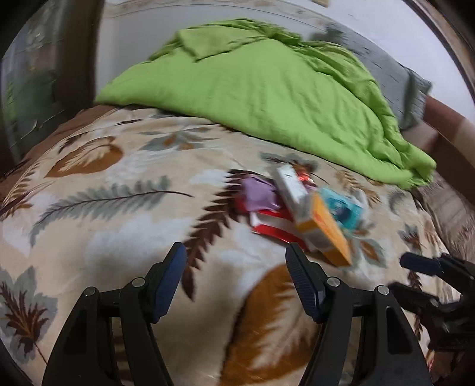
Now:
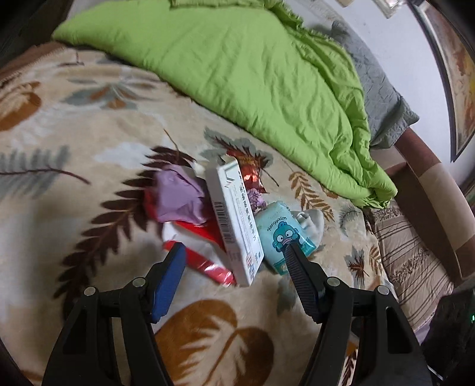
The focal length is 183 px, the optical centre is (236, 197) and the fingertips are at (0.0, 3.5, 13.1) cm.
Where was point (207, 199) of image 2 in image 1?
[278, 192]
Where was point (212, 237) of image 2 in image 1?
[286, 217]
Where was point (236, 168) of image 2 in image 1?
[291, 168]
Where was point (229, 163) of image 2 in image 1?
[285, 166]
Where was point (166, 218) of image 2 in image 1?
[254, 209]
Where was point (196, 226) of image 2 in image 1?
[274, 211]
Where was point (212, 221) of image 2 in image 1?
[284, 205]
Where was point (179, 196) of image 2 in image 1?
[260, 191]
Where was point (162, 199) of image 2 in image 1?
[250, 195]
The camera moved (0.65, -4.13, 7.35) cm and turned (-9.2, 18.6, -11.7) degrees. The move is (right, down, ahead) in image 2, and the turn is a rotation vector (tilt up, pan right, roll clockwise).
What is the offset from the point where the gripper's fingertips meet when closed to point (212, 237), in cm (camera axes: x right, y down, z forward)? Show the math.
Match in image 1: (286, 217)
Lens distortion: small
Corrected for the turn = (286, 217) rotated by (9.2, -18.6, 11.7) degrees = (224, 191)
Parallax in y = 191 - 237 = -46 px
Pixels from centre = 191 - 197 = -6 px
Depth = (focal length × move down - pixels from centre × move ahead) / parallax = (183 × (-4.13) - (-6) × 7.35) / (-46) = (-755.79 - (-44.1)) / (-46) = -711.69 / (-46) = 15.5 cm
Right of the camera = (x - centre x) × depth / focal length = (212 - 236) × 15.5 / 183 = -2.0 cm
Down from the camera = (y - centre y) × depth / focal length = (237 - 197) × 15.5 / 183 = 3.4 cm
From the fingertips = (right, down, depth) - fingertips = (-2.0, 3.4, 15.5) - (0.0, 3.5, 13.1) = (-2.0, -0.1, 2.4) cm
Between the fingers? no
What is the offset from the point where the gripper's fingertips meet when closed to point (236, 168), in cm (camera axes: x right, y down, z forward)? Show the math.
Match in image 1: (291, 168)
Lens distortion: small
Corrected for the turn = (291, 168) rotated by (9.2, -18.6, 11.7) degrees = (239, 145)
Parallax in y = 145 - 168 = -23 px
Pixels from centre = 145 - 197 = -52 px
Depth = (focal length × move down - pixels from centre × move ahead) / parallax = (183 × (-4.13) - (-52) × 7.35) / (-23) = (-755.79 - (-382.2)) / (-23) = -373.59 / (-23) = 16.2 cm
Right of the camera = (x - centre x) × depth / focal length = (236 - 236) × 16.2 / 183 = 0.0 cm
Down from the camera = (y - centre y) × depth / focal length = (168 - 197) × 16.2 / 183 = -2.6 cm
From the fingertips = (right, down, depth) - fingertips = (0.0, -2.6, 16.2) - (0.0, 3.5, 13.1) = (0.0, -6.1, 3.1) cm
Between the fingers? no
